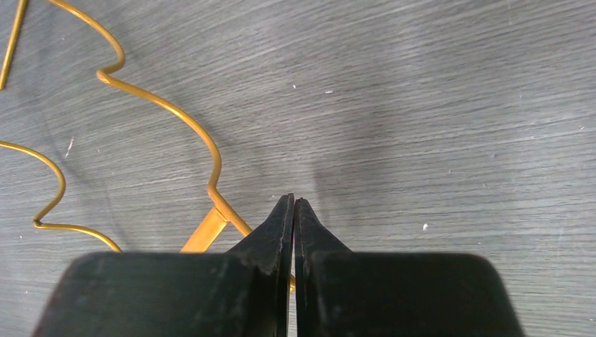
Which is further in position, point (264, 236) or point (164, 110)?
point (164, 110)

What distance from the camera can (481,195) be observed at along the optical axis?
0.499ft

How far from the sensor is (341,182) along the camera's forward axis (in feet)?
0.594

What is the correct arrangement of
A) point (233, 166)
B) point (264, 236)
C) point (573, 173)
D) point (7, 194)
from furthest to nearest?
point (7, 194), point (233, 166), point (573, 173), point (264, 236)

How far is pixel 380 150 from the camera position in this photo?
0.554 ft

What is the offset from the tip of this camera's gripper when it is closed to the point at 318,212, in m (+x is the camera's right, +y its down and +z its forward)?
(0.015, 0.010, 0.041)

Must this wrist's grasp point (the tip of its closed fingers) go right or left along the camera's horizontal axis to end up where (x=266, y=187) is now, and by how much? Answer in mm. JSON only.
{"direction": "left", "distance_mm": 19}

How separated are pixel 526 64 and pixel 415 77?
1.87 inches

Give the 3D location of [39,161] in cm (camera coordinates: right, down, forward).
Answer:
(-26.7, -0.8, 30.8)

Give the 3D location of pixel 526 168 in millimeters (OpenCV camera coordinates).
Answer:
(108, 0, 143)

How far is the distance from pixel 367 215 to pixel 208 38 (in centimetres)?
15.5

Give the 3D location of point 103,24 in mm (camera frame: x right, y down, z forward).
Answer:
(-157, -116, 240)

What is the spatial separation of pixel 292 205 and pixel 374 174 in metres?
0.064

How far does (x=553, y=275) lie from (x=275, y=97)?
6.82 inches

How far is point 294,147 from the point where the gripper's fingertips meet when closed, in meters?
0.051

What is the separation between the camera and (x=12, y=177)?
1.103 feet

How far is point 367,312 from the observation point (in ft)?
0.100

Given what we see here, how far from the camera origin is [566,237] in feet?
0.461

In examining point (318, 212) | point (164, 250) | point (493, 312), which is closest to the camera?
point (493, 312)

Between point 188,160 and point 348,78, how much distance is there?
13.2cm

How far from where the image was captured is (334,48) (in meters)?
0.170

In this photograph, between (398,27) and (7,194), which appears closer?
(398,27)

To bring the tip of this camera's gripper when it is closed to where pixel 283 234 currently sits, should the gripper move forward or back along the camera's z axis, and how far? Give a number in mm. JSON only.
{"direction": "back", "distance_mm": 54}

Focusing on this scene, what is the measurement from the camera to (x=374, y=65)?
0.163 metres

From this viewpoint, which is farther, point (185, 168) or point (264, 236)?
point (185, 168)

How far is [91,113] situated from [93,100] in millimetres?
13

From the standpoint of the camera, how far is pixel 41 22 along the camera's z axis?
271mm
